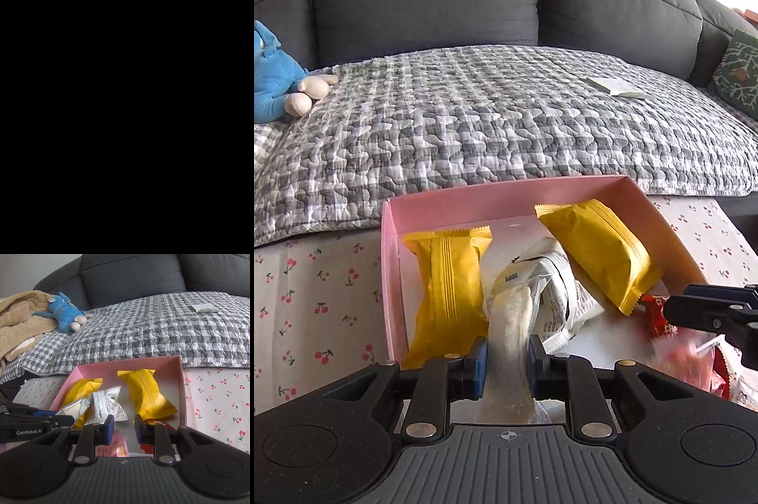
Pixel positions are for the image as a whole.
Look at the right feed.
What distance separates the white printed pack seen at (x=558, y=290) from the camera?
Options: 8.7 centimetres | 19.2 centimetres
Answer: 19.2 centimetres
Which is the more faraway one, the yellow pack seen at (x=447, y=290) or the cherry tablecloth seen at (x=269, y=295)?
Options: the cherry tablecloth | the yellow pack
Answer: the cherry tablecloth
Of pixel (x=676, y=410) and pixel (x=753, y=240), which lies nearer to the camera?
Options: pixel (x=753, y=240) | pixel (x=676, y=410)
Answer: pixel (x=676, y=410)
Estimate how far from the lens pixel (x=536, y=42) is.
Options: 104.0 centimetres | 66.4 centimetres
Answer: 66.4 centimetres
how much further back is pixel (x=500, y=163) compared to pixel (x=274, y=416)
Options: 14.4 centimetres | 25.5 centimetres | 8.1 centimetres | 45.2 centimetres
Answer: 25.5 centimetres
